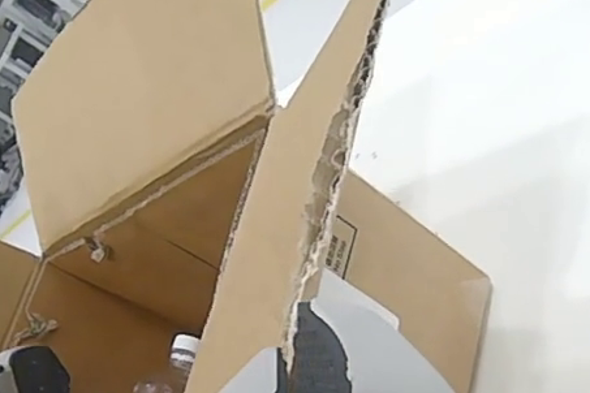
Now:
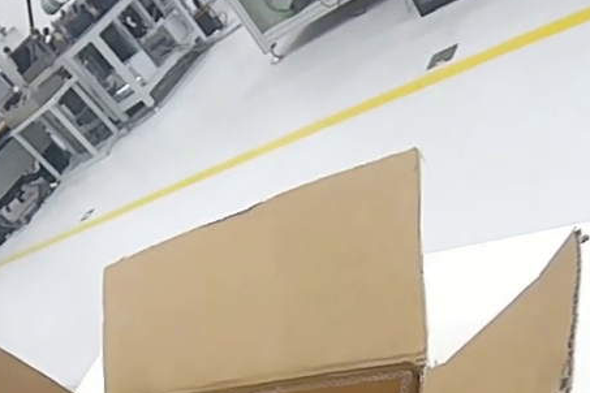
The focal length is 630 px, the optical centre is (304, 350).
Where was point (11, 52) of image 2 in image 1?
out of view
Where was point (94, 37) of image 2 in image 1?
out of view
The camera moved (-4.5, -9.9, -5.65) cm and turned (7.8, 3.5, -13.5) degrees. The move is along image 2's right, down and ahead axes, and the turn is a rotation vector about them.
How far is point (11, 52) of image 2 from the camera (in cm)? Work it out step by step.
Match in image 1: out of view, so can't triangulate
Depth ≈ 524.1 cm
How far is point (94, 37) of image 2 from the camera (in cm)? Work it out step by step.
Match in image 1: out of view, so can't triangulate
Depth ≈ 458.2 cm
